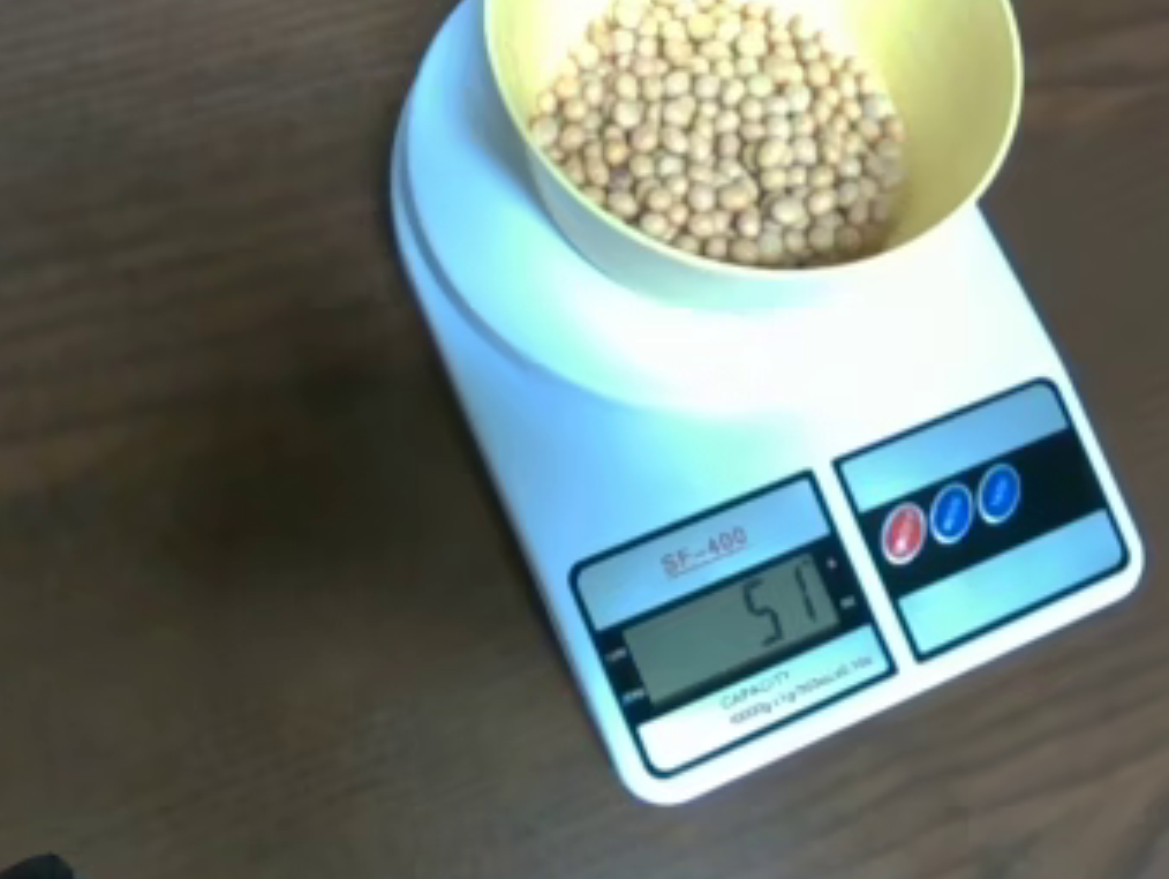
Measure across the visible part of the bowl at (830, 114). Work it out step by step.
Real size: about 11.4 cm
Endpoints: (513, 114), (1015, 114)
Size in the image = 1015 - 513 = 502 px
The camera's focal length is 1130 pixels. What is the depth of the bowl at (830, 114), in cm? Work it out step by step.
Depth = focal length * real size / size in the image = 1130 * 11.4 / 502 = 25.7 cm
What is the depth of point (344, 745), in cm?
27.1
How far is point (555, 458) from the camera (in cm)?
27.3
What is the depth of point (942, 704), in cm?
29.3
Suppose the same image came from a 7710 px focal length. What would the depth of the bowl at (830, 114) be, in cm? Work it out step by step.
Depth = focal length * real size / size in the image = 7710 * 11.4 / 502 = 175.1 cm
